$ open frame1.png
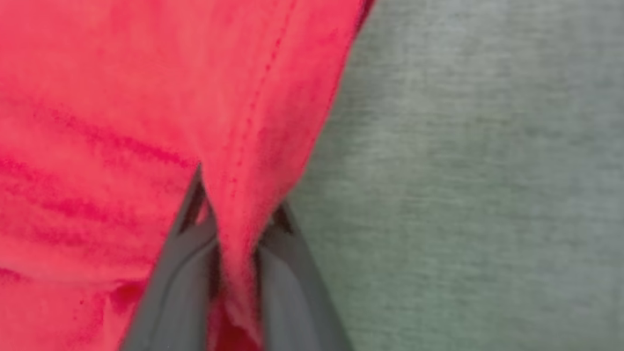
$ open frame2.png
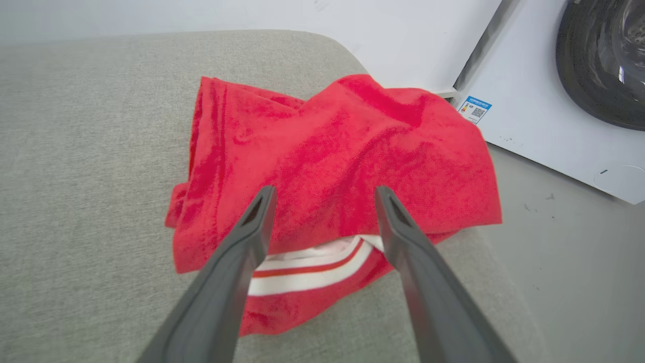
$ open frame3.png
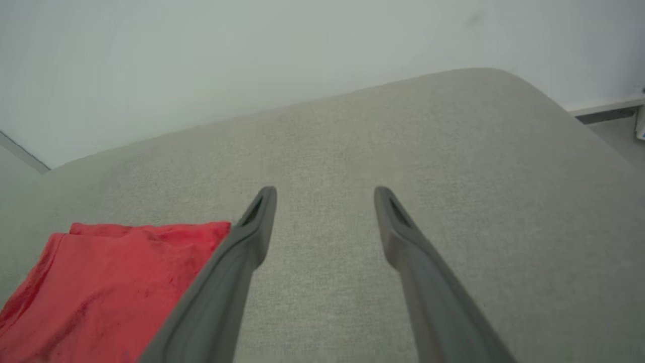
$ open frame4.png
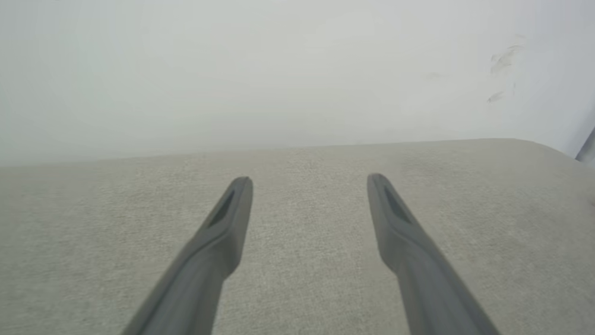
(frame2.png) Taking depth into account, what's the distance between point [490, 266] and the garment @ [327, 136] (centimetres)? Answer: 14.3
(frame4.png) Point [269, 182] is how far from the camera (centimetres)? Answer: 32.6
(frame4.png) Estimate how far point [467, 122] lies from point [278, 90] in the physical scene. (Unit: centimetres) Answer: 48.6
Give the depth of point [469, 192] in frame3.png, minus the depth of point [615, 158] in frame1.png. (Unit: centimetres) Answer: 12.7
